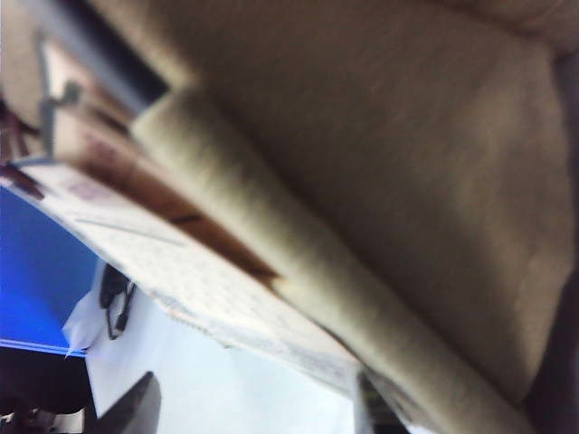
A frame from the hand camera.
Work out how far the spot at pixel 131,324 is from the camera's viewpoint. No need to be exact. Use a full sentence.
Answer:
Measured from the camera, the spot at pixel 131,324 is 45 cm away.
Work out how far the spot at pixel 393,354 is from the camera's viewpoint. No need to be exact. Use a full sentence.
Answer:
Measured from the camera, the spot at pixel 393,354 is 8 cm away.
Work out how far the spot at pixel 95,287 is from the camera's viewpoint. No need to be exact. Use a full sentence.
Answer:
Measured from the camera, the spot at pixel 95,287 is 55 cm away.
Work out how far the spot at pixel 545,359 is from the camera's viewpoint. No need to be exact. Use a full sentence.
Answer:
Measured from the camera, the spot at pixel 545,359 is 11 cm away.
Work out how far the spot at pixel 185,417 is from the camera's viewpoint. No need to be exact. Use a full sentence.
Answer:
Measured from the camera, the spot at pixel 185,417 is 27 cm away.
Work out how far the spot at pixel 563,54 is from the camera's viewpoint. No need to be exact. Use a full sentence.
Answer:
Measured from the camera, the spot at pixel 563,54 is 13 cm away.
